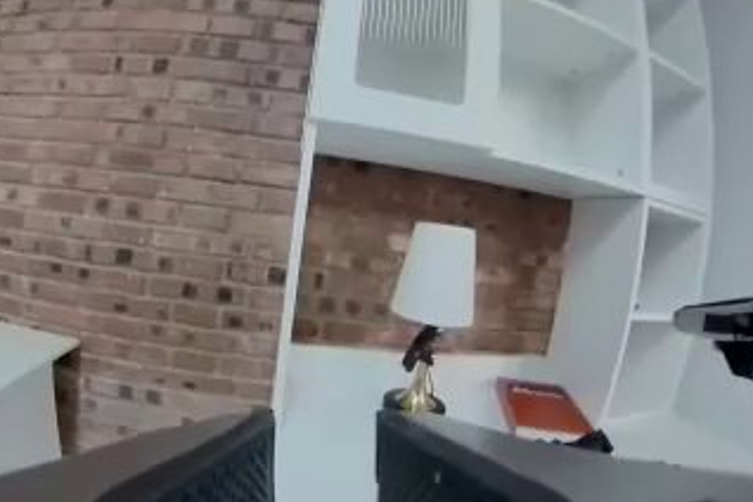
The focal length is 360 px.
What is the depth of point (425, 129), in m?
0.525
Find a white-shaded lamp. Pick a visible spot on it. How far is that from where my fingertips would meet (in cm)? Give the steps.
Where the fingertips would meet: pixel (350, 399), depth ≈ 11.0 cm
White-shaded lamp: pixel (434, 290), depth ≈ 60.4 cm
Ahead = object depth - fingertip depth = 60.4 - 11.0 = 49.4 cm
Right of the fingertips ≈ 18.1 cm
Down from the fingertips ≈ 4.3 cm
Total distance = √(ahead² + right² + down²) = √(49.4² + 18.1² + 4.3²) = 52.8 cm
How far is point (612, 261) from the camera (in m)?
0.683
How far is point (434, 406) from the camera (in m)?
0.664
